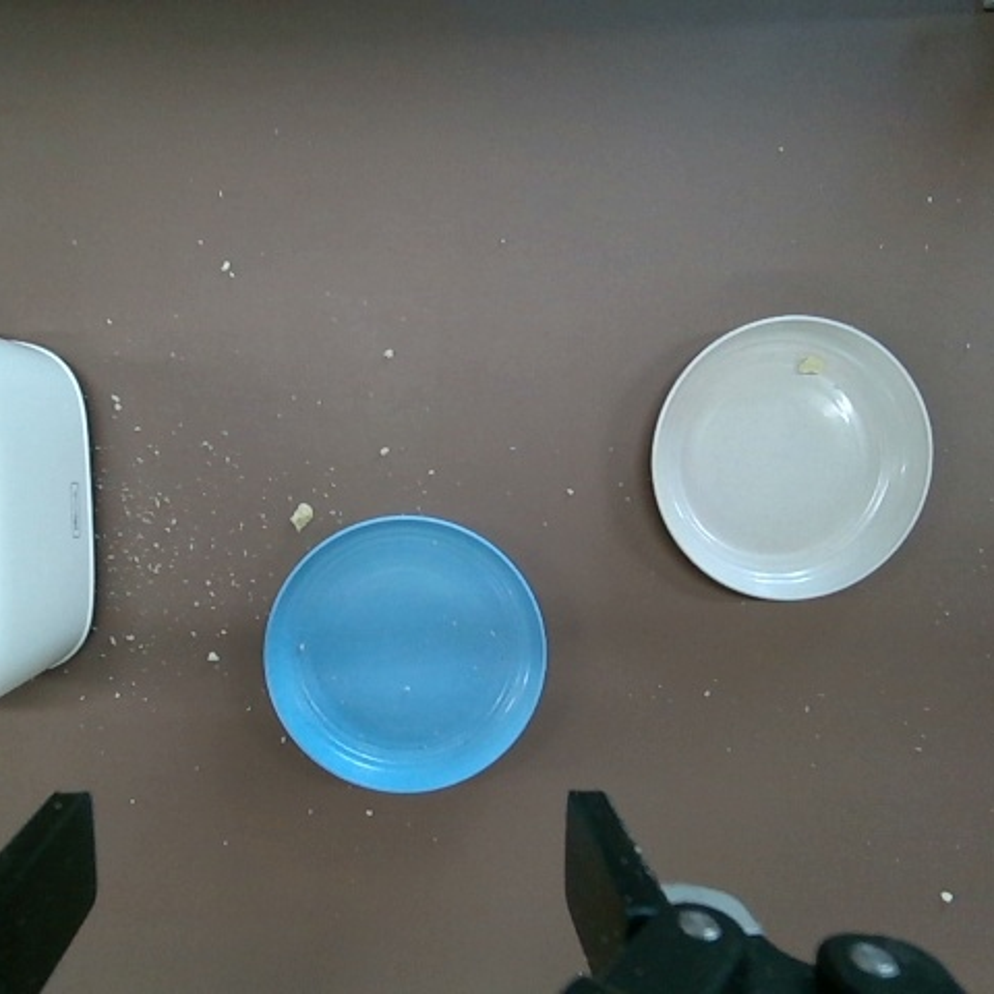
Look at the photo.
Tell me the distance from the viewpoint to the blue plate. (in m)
0.582 meters, roughly.
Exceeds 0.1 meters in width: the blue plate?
Yes
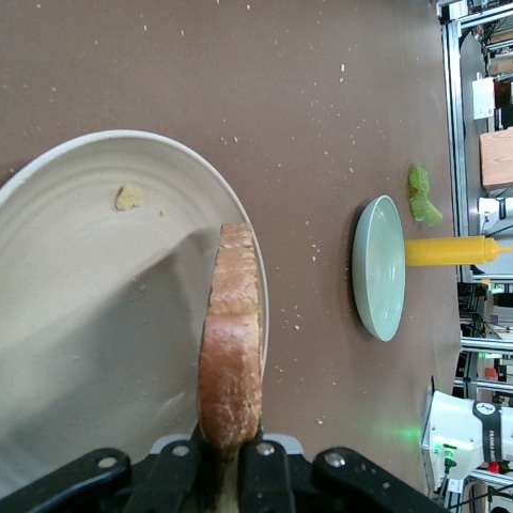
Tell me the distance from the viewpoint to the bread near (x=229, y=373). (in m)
0.119 meters, roughly.
